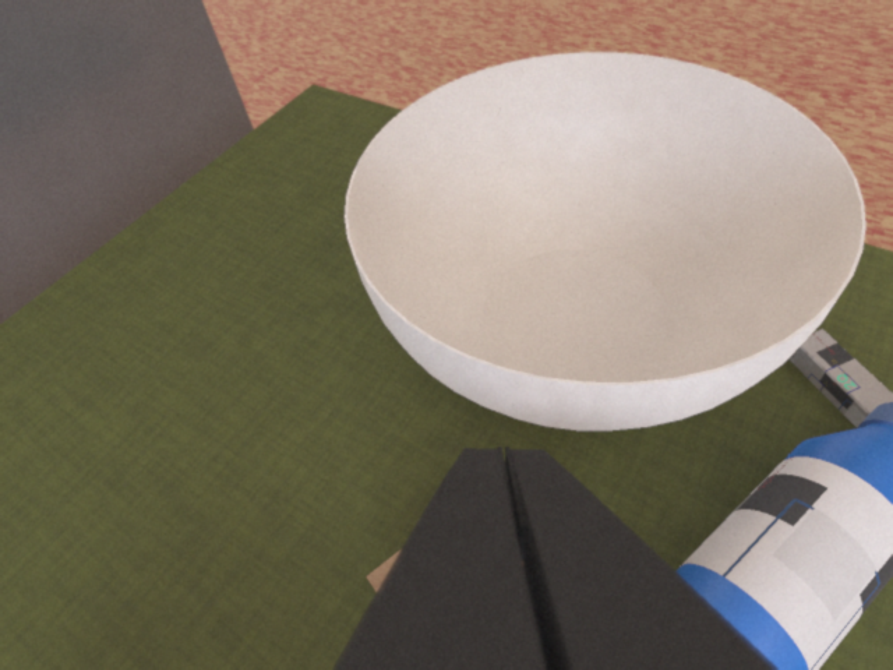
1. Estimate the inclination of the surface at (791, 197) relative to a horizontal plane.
about 75 degrees
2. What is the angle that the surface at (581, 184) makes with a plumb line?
about 46 degrees
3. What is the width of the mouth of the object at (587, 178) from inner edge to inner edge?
about 225 mm
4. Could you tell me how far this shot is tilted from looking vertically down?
about 38 degrees
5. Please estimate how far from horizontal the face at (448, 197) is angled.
about 54 degrees
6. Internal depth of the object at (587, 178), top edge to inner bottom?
about 99 mm
